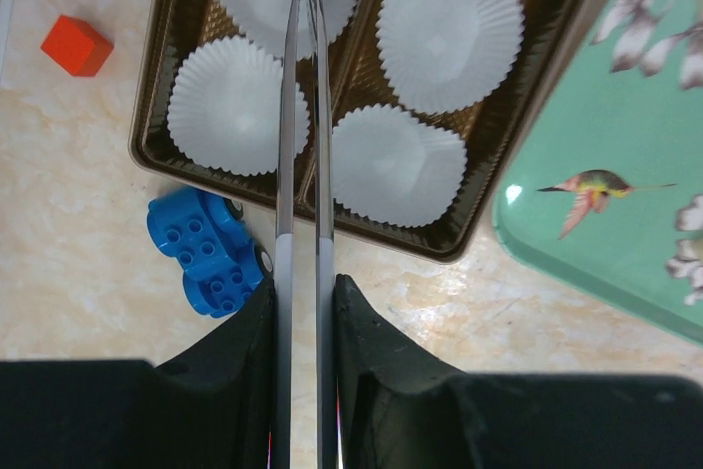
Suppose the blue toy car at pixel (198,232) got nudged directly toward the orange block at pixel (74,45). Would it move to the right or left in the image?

left

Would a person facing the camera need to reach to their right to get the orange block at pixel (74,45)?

yes

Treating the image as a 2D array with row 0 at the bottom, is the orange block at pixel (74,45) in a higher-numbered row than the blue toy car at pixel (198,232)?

yes

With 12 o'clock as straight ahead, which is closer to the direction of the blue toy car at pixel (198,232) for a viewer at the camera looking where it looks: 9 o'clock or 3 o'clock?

9 o'clock

